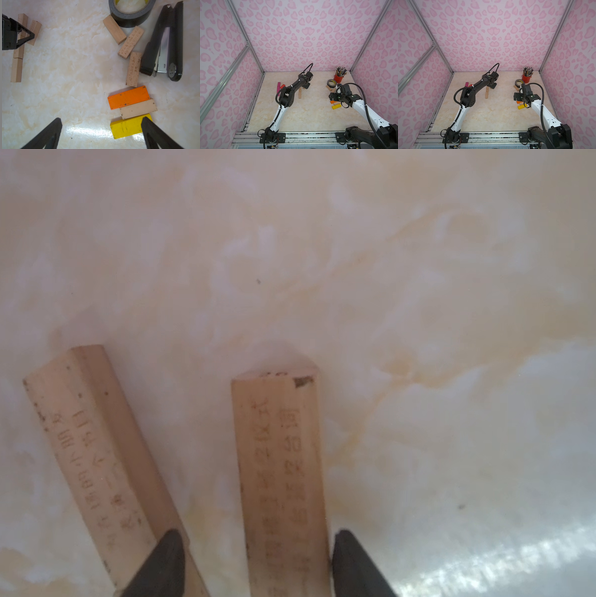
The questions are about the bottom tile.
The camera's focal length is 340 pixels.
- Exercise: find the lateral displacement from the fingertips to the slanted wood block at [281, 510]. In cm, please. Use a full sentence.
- With respect to the gripper tips, the lateral displacement of the slanted wood block at [281, 510] is 0.6cm right.
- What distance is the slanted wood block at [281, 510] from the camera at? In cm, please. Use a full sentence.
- The estimated depth of the slanted wood block at [281, 510] from the camera is 8.8cm.
